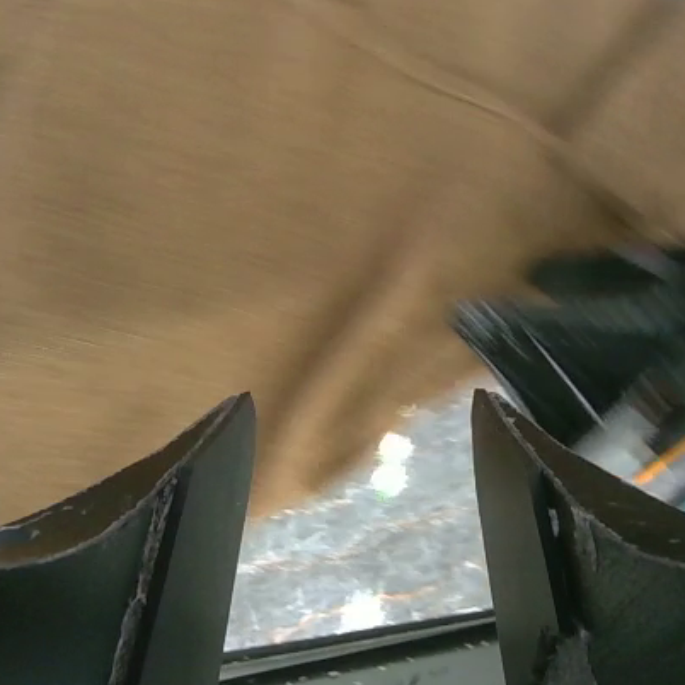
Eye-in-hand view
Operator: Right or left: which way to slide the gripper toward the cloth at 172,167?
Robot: left
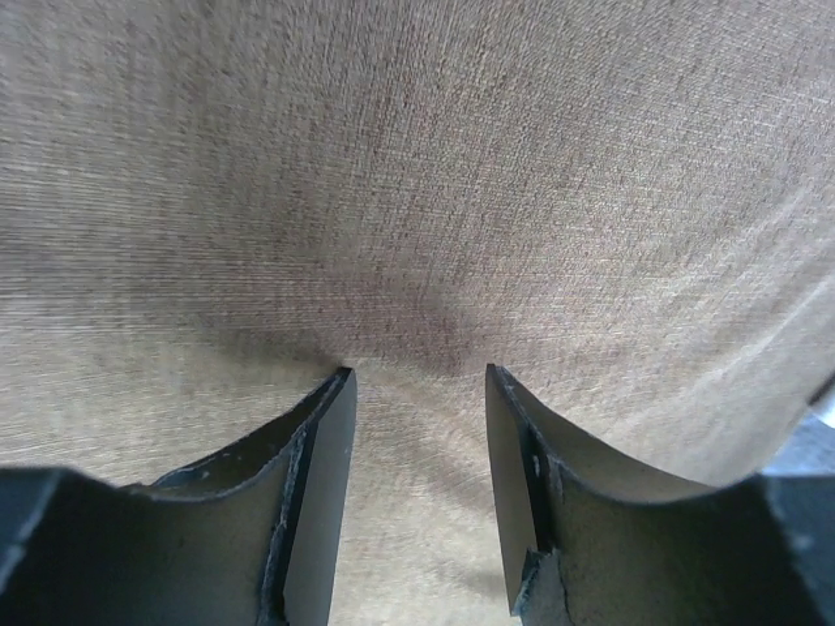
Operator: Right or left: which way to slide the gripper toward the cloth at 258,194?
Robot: left
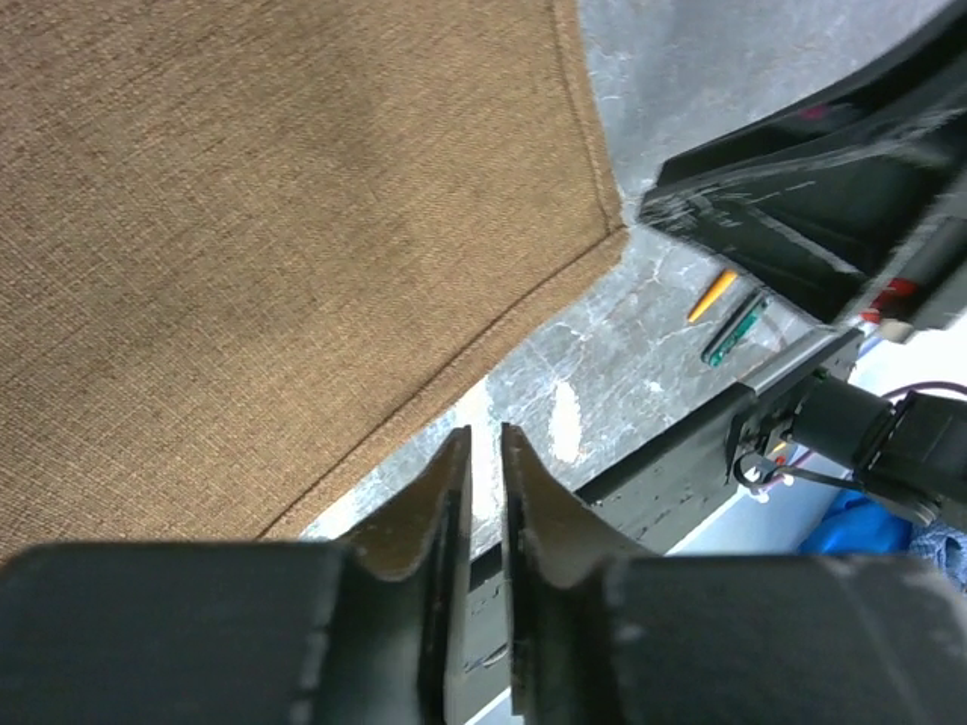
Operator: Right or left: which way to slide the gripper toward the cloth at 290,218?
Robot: left
